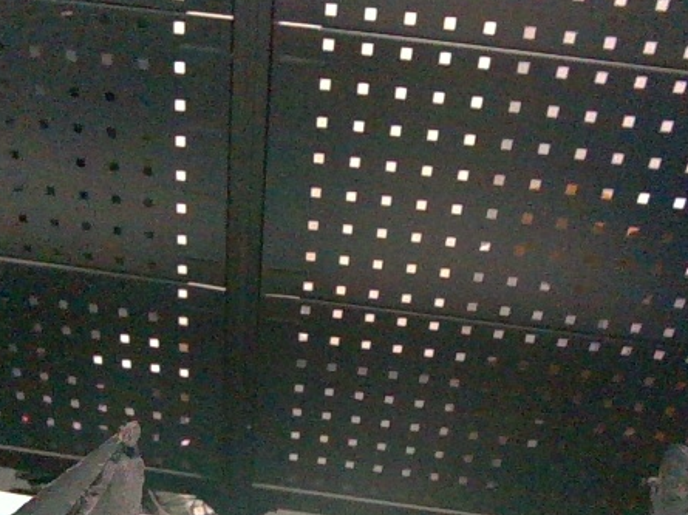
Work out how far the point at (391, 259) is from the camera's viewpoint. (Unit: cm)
66.8 centimeters
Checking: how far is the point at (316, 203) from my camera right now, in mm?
651 millimeters
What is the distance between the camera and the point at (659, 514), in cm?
9.4 centimeters
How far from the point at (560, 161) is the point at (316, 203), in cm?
24.6 centimeters
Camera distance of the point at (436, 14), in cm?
57.5 centimeters
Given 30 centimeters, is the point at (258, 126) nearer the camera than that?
No
